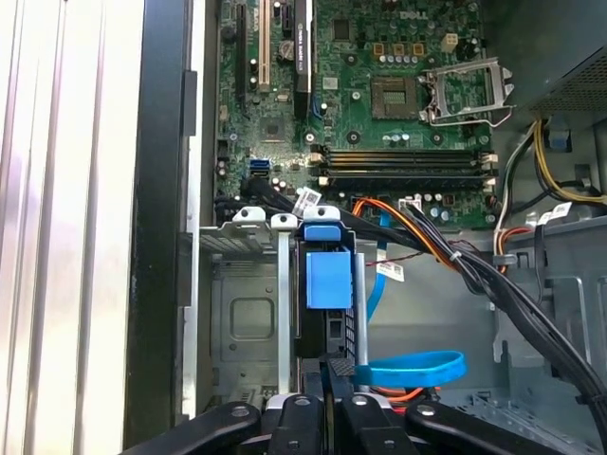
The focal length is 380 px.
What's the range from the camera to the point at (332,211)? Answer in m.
It's roughly 0.177 meters from the lens.

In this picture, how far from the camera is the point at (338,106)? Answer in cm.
33.5 centimeters from the camera.

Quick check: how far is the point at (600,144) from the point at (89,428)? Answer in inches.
They're about 20.4 inches apart.

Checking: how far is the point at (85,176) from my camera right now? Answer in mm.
That's 336 millimeters.

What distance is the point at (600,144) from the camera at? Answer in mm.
Around 347 millimeters.

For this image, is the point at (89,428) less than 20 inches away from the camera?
yes

